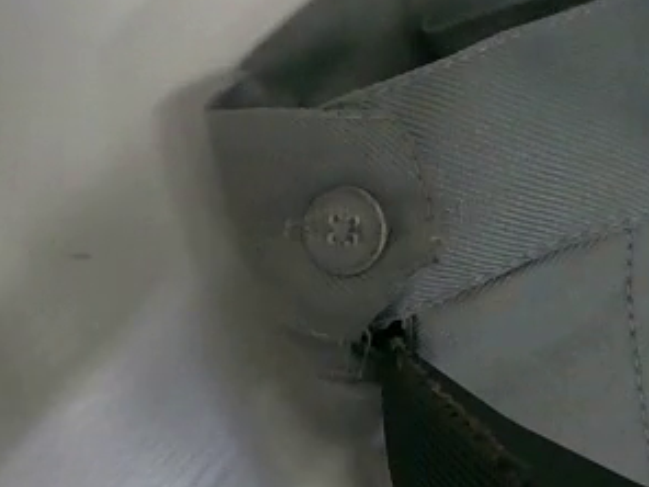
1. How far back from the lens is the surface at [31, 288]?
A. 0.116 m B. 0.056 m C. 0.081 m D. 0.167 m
D
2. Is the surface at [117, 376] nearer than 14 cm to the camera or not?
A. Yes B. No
B
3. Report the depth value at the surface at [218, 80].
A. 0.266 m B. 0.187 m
B
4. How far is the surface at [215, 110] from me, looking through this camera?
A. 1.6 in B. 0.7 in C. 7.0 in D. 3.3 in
C
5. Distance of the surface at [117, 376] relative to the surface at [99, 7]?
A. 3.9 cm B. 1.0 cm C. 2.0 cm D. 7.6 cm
D
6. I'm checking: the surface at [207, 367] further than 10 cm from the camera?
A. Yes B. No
A
